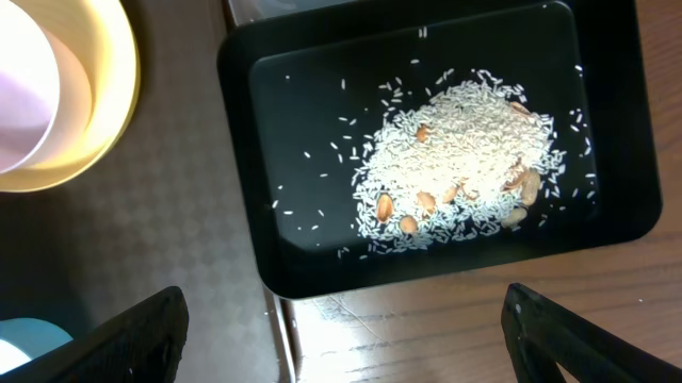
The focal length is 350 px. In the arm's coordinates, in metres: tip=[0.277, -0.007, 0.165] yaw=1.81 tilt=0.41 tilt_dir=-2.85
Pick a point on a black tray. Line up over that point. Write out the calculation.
Black tray: at (288, 57)
Where the gripper would land: (343, 231)
Gap right in the image: about -0.043 m
Gap up in the image: about 0.132 m
Image right, in the arm's axes = (cos(yaw), sin(yaw)) = (cos(1.81), sin(1.81)) = (-0.237, 0.972)
Image up, in the arm's axes = (-sin(yaw), cos(yaw)) = (-0.972, -0.237)
Move = gap right * image right + gap up * image up = -0.043 * (-0.237, 0.972) + 0.132 * (-0.972, -0.237) = (-0.118, -0.073) m
New position = tip + move = (0.277, -0.007) + (-0.118, -0.073) = (0.159, -0.080) m
Distance to move = sqrt((-0.118)^2 + (-0.073)^2) = 0.139 m
Lined up to begin with (within 0.02 m)? 0.139 >= 0.02, so no
